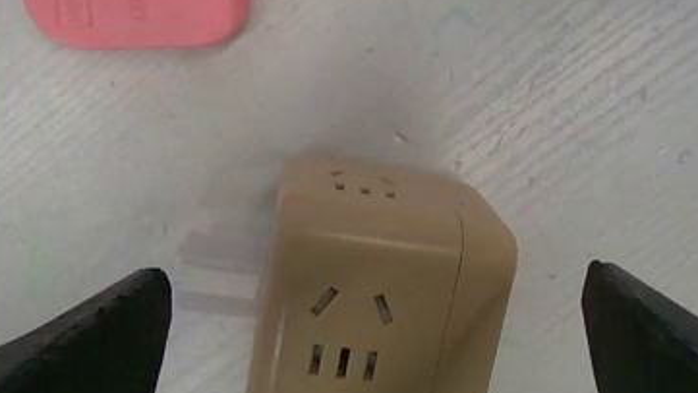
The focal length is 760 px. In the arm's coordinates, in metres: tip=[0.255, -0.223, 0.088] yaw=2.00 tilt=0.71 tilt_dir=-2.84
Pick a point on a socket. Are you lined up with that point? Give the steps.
Socket: at (389, 277)
Where the gripper would land if it went straight down: (371, 246)
Offset right in the picture ≈ 0.004 m
Offset up in the picture ≈ -0.007 m
Picture right, in the arm's axes = (cos(yaw), sin(yaw)) = (cos(2.00), sin(2.00)) = (-0.416, 0.909)
Picture up, in the arm's axes = (-sin(yaw), cos(yaw)) = (-0.909, -0.416)
Move = offset right · picture right + offset up · picture up = 0.004 · (-0.416, 0.909) + (-0.007) · (-0.909, -0.416) = (0.005, 0.007) m
Target = tip + move = (0.255, -0.223) + (0.005, 0.007) = (0.260, -0.216) m
Distance to move = √(0.005² + 0.007²) = 0.009 m
Lined up (within 0.02 m)? 0.009 < 0.02, so yes
